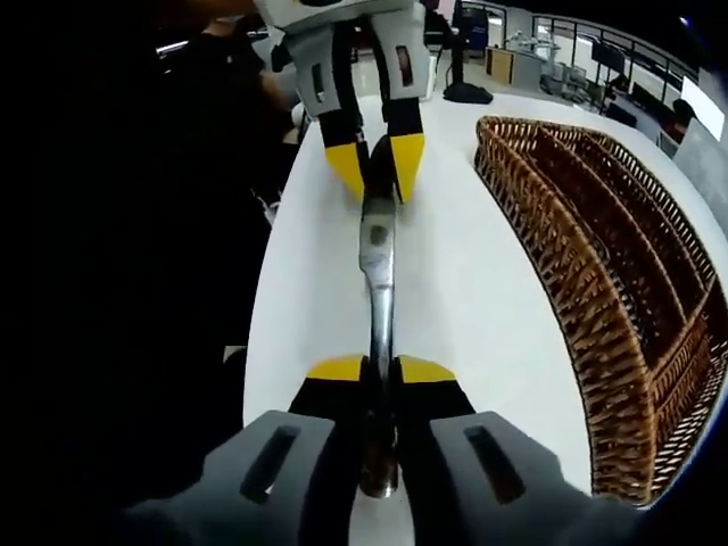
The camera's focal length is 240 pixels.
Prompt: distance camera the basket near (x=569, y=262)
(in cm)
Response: 11.0 cm

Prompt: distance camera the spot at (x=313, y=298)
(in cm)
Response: 15.6 cm

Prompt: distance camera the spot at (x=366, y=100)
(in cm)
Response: 42.0 cm

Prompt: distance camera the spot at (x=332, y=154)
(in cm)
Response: 14.4 cm

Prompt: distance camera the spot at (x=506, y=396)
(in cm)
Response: 10.0 cm

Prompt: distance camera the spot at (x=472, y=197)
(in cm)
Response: 20.0 cm

